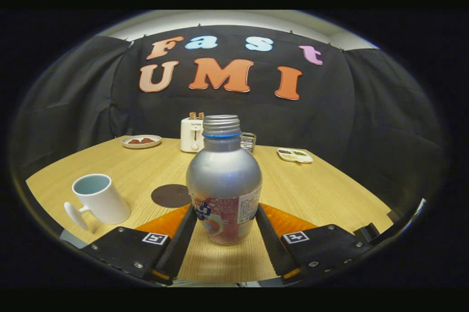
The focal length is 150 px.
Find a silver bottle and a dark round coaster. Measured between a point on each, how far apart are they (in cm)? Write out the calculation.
Silver bottle: at (224, 176), depth ≈ 10.3 cm
Dark round coaster: at (171, 195), depth ≈ 30.0 cm
Offset in the image plane ≈ 14.8 cm
Depth offset = 30.0 − 10.3 = 19.7 cm
Distance = √(offset in the image plane² + depth offset²) = √(14.8² + 19.7²) = 24.6 cm
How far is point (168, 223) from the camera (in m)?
0.10
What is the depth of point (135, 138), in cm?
75.5
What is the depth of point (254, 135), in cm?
66.2
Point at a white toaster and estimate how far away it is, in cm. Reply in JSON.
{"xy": [192, 134], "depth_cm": 62.7}
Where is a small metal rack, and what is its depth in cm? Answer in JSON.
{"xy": [248, 142], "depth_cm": 63.3}
